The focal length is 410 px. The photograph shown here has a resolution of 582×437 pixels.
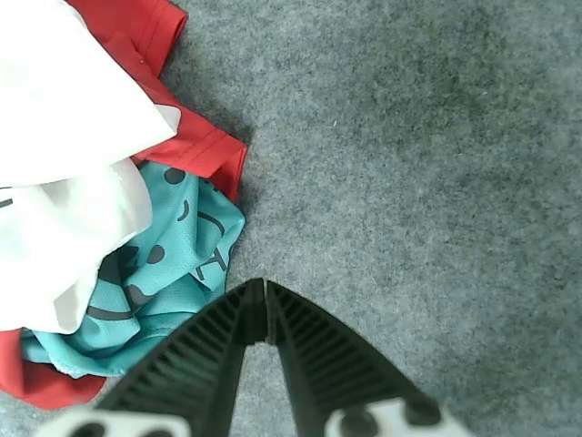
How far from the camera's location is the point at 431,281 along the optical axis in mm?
233

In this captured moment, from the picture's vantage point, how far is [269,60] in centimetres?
22.0

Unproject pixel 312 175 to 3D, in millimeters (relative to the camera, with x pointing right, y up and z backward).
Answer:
(13, 25, -228)

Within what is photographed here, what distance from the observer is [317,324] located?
10.5 centimetres

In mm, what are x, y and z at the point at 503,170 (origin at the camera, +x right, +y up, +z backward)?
(114, 26, -219)

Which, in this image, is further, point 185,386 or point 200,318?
point 200,318

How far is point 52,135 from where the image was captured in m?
0.172

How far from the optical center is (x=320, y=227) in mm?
233

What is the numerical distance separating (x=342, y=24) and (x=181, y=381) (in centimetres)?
19.2

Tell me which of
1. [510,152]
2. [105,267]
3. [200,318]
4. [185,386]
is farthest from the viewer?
[510,152]

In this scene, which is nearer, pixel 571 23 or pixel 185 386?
pixel 185 386

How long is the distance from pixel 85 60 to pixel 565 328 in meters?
0.278

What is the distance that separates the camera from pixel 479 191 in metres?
0.222

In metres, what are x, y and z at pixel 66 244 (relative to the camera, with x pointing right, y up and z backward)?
(-0.089, -0.010, -0.165)

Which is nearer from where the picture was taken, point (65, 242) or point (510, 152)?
point (65, 242)

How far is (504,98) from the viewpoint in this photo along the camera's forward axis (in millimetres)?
213

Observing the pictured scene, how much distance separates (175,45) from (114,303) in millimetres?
137

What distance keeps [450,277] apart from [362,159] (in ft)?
0.272

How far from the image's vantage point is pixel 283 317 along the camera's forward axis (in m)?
0.110

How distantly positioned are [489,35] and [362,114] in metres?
0.073

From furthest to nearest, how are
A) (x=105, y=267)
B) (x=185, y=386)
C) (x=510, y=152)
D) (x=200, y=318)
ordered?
1. (x=510, y=152)
2. (x=105, y=267)
3. (x=200, y=318)
4. (x=185, y=386)

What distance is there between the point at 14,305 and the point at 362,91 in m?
0.189

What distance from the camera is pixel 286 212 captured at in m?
0.233
